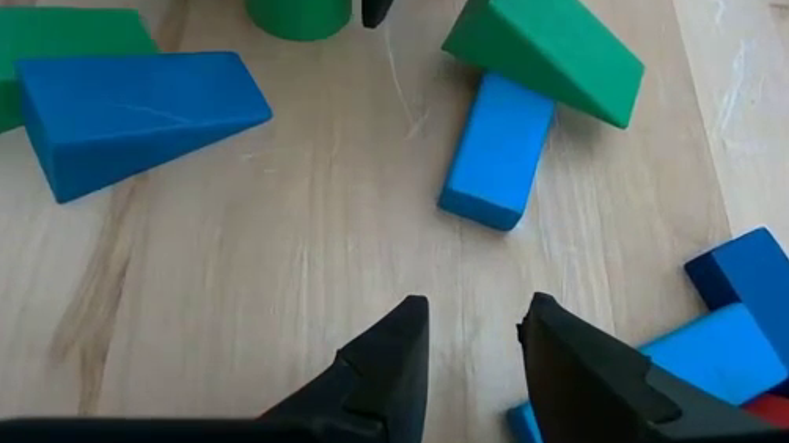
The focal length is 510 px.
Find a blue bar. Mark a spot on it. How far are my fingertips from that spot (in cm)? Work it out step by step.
Where the fingertips would meet: at (480, 312), depth ~ 10.9 cm
Blue bar: at (497, 150), depth ~ 15.3 cm
Ahead = object depth - fingertip depth = 15.3 - 10.9 = 4.4 cm
Right of the fingertips ~ 1.0 cm
Down from the fingertips ~ -4.1 cm
Total distance = sqrt(ahead**2 + right**2 + down**2) = sqrt(4.4**2 + 1.0**2 + (-4.1)**2) = 6.1 cm
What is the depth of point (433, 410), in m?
0.136
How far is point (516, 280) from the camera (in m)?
0.154
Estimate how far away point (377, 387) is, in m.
0.065
